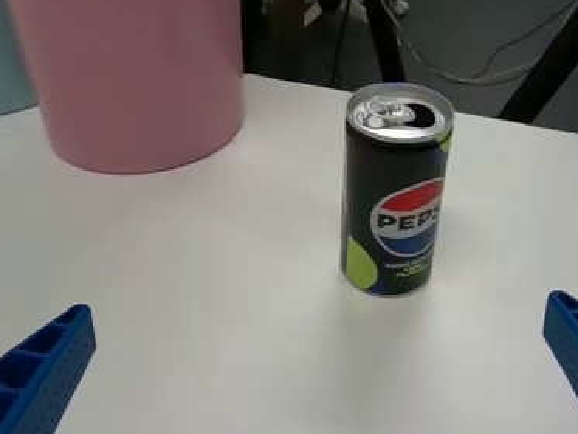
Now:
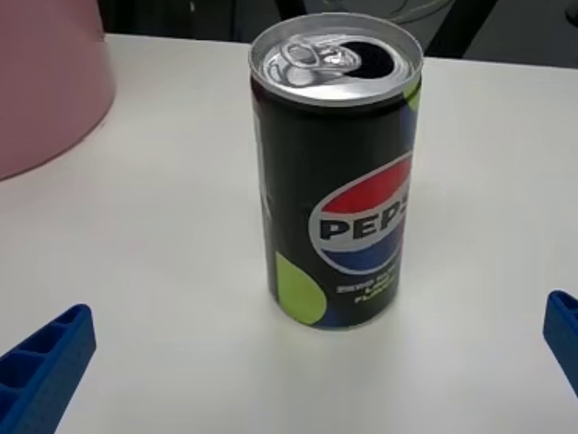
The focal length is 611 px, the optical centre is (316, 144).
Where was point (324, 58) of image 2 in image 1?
[392, 111]
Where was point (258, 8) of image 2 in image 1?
[358, 54]
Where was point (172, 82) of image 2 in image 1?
[287, 116]
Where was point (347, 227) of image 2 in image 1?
[395, 220]
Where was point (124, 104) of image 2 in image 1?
[251, 128]
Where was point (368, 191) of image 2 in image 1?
[410, 198]
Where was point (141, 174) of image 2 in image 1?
[260, 178]
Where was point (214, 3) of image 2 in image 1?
[321, 45]
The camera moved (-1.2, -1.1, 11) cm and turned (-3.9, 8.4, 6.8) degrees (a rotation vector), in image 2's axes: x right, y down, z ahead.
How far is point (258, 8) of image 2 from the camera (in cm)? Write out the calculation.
Match in image 1: (358, 54)
Lens distortion: small
With the camera's turn undone = (358, 54) rotated by (3.9, -8.4, -6.8) degrees = (255, 12)
Shift in y = 12 − 8 = 4 px, too small to triangulate
Depth ≈ 233.4 cm
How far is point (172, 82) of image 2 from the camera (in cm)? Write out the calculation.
Match in image 1: (287, 116)
Lens distortion: small
With the camera's turn undone = (287, 116) rotated by (3.9, -8.4, -6.8) degrees = (190, 82)
Shift in x = 190 − 172 = 18 px
Pixels from centre = 190 − 316 = -126 px
Depth = (focal length × move right − pixels from centre × move ahead) / shift = (611 × (-1.2) − (-126) × 11) / 18 = (-733.2 − (-1386)) / 18 = 652.8 / 18 = 36.3 cm
